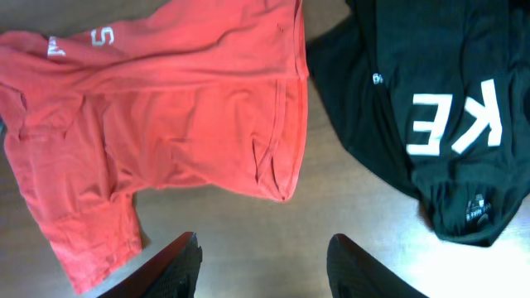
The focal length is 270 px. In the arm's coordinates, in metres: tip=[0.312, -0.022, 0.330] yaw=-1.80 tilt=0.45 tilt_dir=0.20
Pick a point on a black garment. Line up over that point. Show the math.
Black garment: pixel (420, 70)
Where the gripper would land: (306, 165)
Gap right in the image: about 0.158 m
Gap up in the image: about 0.136 m
Image right, in the arm's axes = (cos(yaw), sin(yaw)) = (cos(-1.80), sin(-1.80)) = (-0.227, -0.974)
Image up, in the arm's axes = (-sin(yaw), cos(yaw)) = (0.974, -0.227)
Move = gap right * image right + gap up * image up = 0.158 * (-0.227, -0.974) + 0.136 * (0.974, -0.227) = (0.097, -0.185) m
Target = tip + move = (0.312, -0.022) + (0.097, -0.185) = (0.409, -0.207) m
Length of the move = sqrt(0.097^2 + (-0.185)^2) = 0.209 m
Already lined up (within 0.02 m)? 0.209 >= 0.02, so no
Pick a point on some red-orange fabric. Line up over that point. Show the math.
Red-orange fabric: pixel (155, 102)
Where the gripper would land: (306, 165)
Gap right in the image: about -0.264 m
Gap up in the image: about 0.108 m
Image right, in the arm's axes = (cos(yaw), sin(yaw)) = (cos(-1.80), sin(-1.80)) = (-0.227, -0.974)
Image up, in the arm's axes = (-sin(yaw), cos(yaw)) = (0.974, -0.227)
Move = gap right * image right + gap up * image up = -0.264 * (-0.227, -0.974) + 0.108 * (0.974, -0.227) = (0.165, 0.233) m
Target = tip + move = (0.312, -0.022) + (0.165, 0.233) = (0.477, 0.211) m
Length of the move = sqrt(0.165^2 + 0.233^2) = 0.286 m
Already lined up (within 0.02 m)? 0.286 >= 0.02, so no
